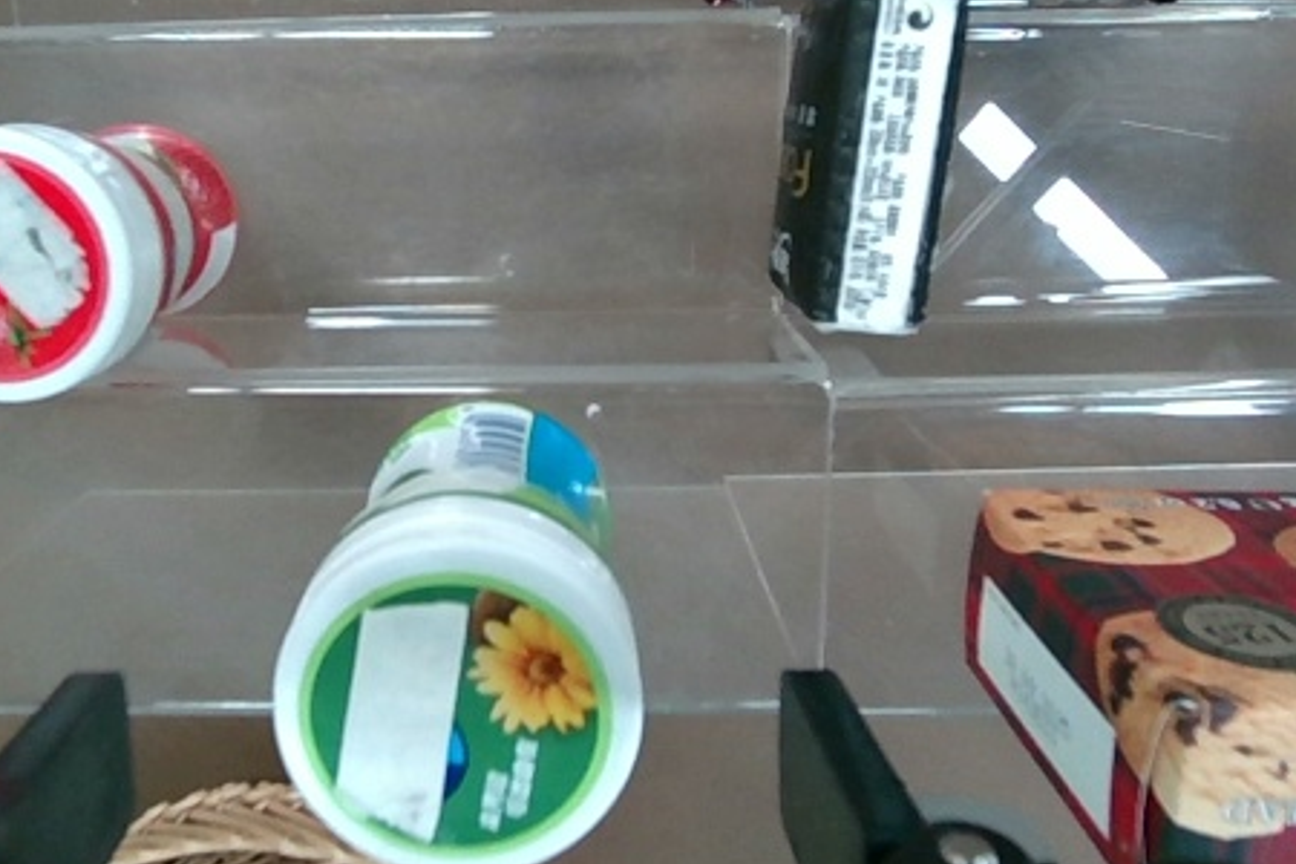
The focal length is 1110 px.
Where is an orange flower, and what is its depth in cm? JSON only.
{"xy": [537, 675], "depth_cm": 15.9}
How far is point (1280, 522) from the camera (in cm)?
21.7
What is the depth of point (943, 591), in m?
0.25
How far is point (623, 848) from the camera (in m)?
0.42
